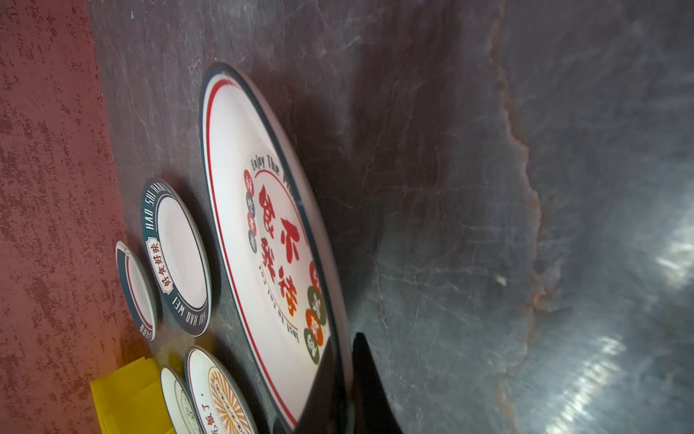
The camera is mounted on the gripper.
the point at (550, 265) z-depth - 0.09 m
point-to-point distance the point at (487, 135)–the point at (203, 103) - 0.16 m
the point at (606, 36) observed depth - 0.07 m
